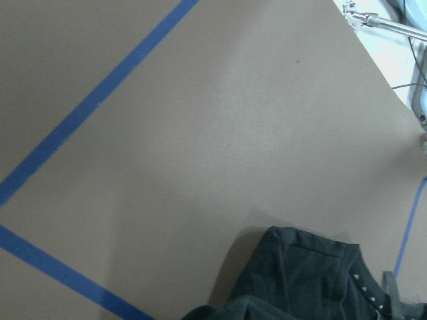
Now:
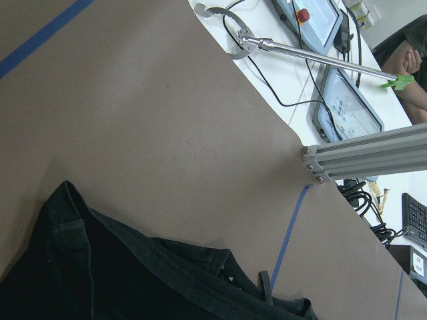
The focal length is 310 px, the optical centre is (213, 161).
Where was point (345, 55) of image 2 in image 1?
out of view
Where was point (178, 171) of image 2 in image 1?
[308, 156]
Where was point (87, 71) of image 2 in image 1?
[227, 45]
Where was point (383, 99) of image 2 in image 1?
out of view
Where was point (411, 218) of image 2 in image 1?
out of view
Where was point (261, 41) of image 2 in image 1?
[367, 16]
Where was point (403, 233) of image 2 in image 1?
out of view
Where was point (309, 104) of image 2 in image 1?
[409, 87]
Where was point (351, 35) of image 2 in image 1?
out of view
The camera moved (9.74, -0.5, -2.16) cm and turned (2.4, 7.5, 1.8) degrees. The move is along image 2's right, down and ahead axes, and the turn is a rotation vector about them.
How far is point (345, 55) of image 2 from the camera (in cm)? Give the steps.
Same point in image 1: out of view, so can't triangulate
Depth by eye ~ 92.1 cm
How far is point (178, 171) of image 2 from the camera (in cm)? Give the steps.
Same point in image 1: (308, 156)
Lens distortion: small
Corrected for the turn = (308, 156) rotated by (-2.4, -7.5, -1.8) degrees = (265, 167)
Shift in x = 265 - 178 = 87 px
Pixels from centre = 265 - 213 = 52 px
Depth = (focal length * move right - pixels from centre * move ahead) / shift = (310 * 9.74 - 52 * (-2.16)) / 87 = (3019.4 - (-112.32)) / 87 = 3131.72 / 87 = 36.0 cm
